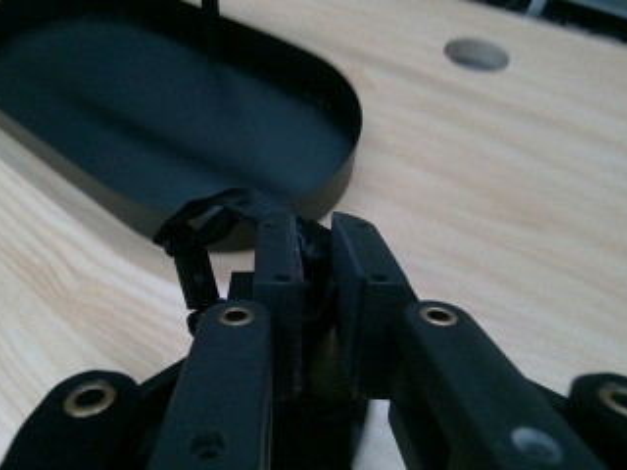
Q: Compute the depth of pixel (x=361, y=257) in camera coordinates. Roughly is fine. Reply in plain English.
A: The camera is separated from pixel (x=361, y=257) by 0.09 m.
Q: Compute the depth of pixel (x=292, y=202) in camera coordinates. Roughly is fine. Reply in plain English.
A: The camera is separated from pixel (x=292, y=202) by 0.19 m.
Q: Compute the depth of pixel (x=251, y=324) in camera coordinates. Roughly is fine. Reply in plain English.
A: The camera is separated from pixel (x=251, y=324) by 0.07 m.
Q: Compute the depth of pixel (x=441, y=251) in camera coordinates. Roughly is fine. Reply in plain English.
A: The camera is separated from pixel (x=441, y=251) by 0.22 m.
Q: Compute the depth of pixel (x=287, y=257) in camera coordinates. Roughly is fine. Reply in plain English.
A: The camera is separated from pixel (x=287, y=257) by 0.09 m.
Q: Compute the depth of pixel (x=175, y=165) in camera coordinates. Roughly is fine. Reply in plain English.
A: The camera is separated from pixel (x=175, y=165) by 0.24 m.
